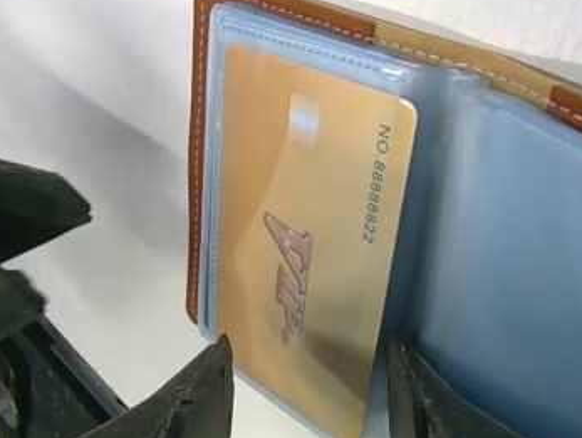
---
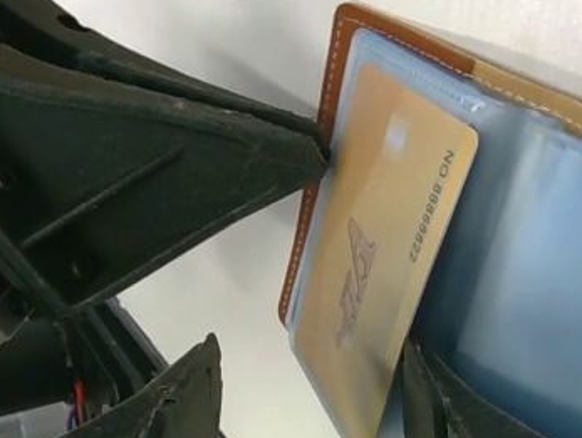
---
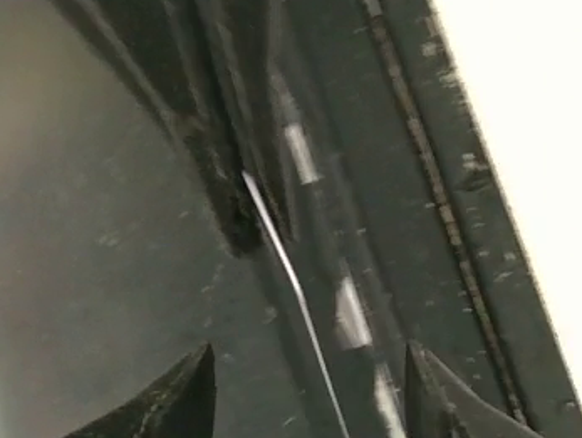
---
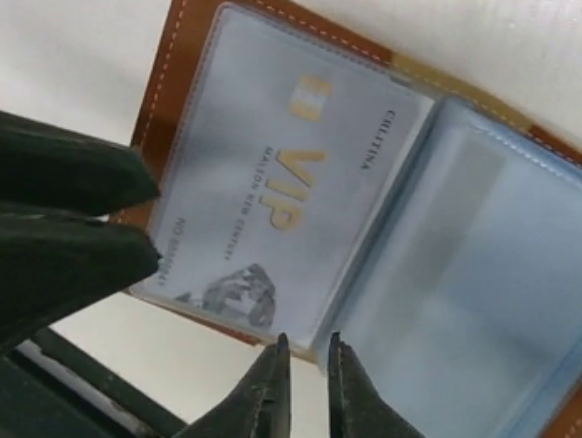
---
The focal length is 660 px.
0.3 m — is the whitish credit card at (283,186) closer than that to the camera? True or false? True.
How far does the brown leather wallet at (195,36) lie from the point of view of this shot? 0.175 m.
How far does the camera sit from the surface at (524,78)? 0.170 m.
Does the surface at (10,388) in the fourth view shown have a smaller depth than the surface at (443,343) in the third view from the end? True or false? False.
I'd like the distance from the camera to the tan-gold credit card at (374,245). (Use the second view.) 0.148 m.
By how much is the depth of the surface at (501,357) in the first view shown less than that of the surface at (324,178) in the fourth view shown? 0.072 m.
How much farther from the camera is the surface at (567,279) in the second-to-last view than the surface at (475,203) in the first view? 0.180 m.
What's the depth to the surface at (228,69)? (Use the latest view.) 0.176 m.
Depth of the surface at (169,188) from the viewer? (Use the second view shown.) 0.175 m.
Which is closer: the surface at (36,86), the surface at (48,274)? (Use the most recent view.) The surface at (48,274).
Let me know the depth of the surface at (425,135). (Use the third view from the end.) 0.134 m.
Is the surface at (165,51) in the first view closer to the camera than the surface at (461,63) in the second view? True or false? False.
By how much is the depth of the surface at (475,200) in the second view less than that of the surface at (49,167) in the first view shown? 0.151 m.
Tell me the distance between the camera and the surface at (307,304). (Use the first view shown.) 0.149 m.
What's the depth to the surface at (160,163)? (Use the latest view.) 0.188 m.
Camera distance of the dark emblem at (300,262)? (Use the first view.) 0.148 m.
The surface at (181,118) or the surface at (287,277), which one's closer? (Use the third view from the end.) The surface at (181,118).
